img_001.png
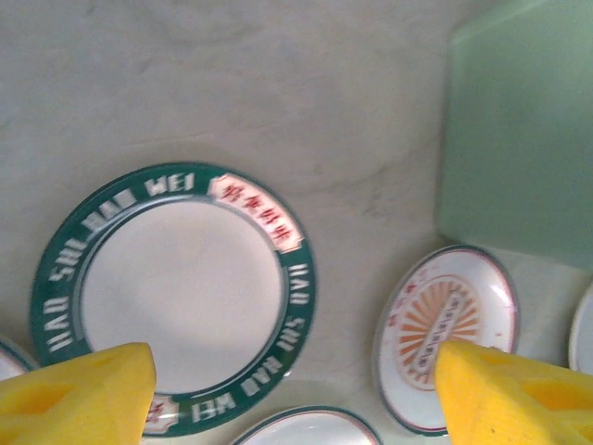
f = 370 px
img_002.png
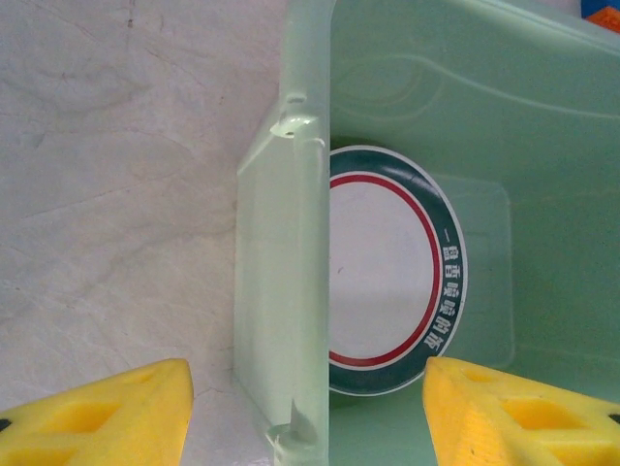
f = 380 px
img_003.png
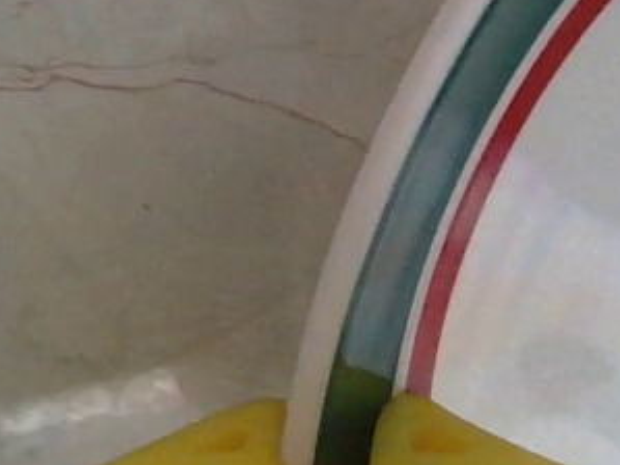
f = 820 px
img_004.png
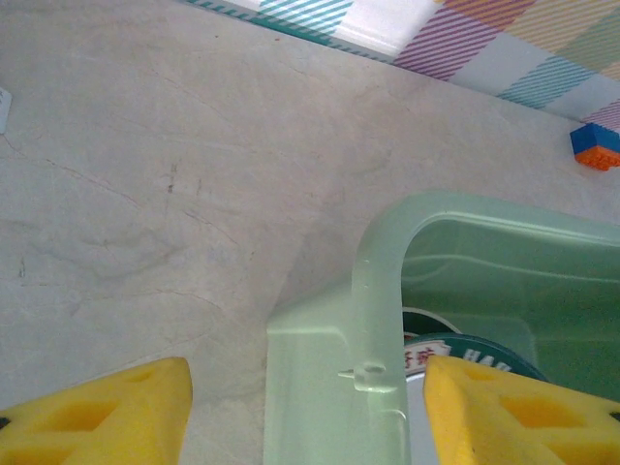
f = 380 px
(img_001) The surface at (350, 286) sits 30.5 cm from the camera.
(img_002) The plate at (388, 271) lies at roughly 30.6 cm from the camera.
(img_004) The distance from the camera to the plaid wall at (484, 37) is 43.4 cm.
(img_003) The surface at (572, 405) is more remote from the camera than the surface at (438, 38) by 4.0 cm.
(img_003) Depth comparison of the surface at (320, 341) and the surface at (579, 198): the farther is the surface at (579, 198).
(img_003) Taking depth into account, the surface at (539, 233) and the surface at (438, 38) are 3.6 cm apart.
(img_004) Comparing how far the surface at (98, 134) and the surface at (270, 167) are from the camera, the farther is the surface at (270, 167).
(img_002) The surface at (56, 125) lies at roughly 25.9 cm from the camera.
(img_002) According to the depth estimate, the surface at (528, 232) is 40.1 cm from the camera.
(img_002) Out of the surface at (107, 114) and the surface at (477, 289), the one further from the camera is the surface at (477, 289).
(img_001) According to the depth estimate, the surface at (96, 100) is 22.1 cm from the camera.
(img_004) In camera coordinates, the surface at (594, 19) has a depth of 41.3 cm.
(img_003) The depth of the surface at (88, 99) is 8.3 cm.
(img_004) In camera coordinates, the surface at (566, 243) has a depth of 18.7 cm.
